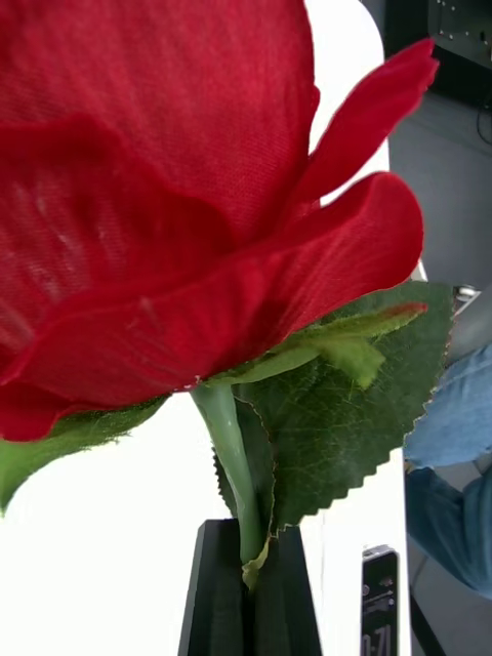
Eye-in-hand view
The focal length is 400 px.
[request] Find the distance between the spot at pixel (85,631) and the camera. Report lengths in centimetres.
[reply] 28.8cm
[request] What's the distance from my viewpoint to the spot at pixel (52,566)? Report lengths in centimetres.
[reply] 27.6cm
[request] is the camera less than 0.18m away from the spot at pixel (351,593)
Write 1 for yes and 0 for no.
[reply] 0
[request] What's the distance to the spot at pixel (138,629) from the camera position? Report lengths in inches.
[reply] 12.0in
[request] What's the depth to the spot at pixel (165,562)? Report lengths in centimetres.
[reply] 31.1cm
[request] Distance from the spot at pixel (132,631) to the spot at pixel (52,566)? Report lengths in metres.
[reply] 0.086m
